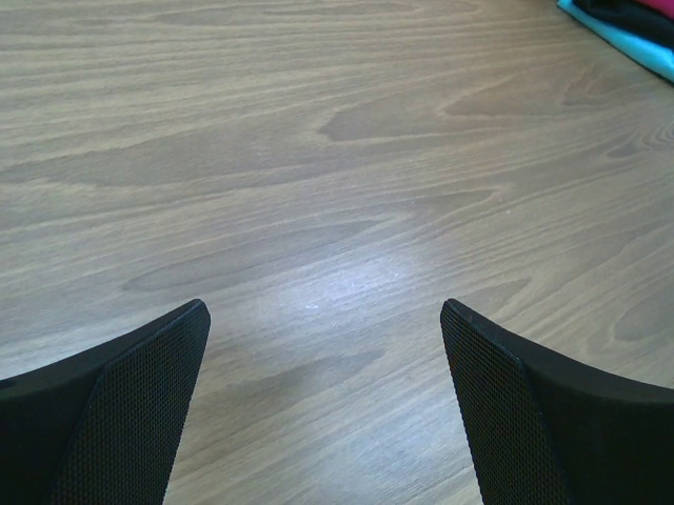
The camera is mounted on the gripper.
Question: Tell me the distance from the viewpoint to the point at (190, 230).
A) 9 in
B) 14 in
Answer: A

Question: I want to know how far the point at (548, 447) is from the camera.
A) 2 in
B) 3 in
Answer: B

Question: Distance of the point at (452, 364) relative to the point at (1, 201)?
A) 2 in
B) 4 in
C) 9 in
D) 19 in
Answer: C

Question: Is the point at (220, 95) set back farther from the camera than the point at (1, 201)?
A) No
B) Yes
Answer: B

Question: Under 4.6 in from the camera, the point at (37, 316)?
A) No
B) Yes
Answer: A

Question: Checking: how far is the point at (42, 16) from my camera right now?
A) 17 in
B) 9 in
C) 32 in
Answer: B

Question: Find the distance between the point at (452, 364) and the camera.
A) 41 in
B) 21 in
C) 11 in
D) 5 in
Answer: D

